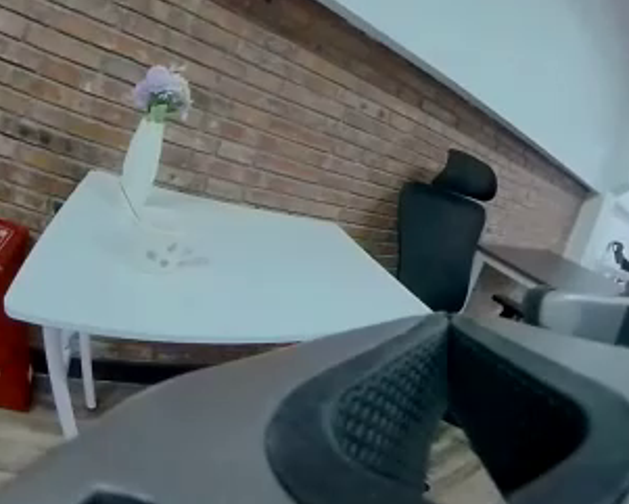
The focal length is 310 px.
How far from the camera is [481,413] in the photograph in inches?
3.63

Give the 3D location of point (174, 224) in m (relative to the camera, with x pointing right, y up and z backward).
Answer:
(-0.341, 0.054, -0.816)

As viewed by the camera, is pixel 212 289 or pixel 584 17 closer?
pixel 212 289

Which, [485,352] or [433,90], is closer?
[485,352]

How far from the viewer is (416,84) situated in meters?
1.091

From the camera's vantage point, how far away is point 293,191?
114.2 cm

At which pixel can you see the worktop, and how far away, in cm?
(239, 277), 71.6 cm

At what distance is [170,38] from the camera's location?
2.581 ft

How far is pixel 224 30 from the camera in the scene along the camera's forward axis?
32.08 inches

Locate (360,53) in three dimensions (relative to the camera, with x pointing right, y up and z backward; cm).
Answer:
(11.7, 67.9, -96.3)

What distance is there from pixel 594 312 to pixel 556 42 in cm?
181.2

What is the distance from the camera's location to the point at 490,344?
0.287 feet

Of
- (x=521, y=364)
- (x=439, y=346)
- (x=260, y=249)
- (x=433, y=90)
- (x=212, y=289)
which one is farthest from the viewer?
(x=433, y=90)

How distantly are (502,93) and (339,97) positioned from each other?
2.511 feet

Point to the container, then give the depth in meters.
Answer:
(164, 245), 0.587 meters

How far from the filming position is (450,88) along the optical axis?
115.0 centimetres

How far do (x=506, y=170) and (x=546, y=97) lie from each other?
49.4 cm

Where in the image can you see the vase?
[147,155]

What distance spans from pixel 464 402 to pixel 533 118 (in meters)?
1.720

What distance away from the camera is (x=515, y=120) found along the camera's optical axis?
1205 mm
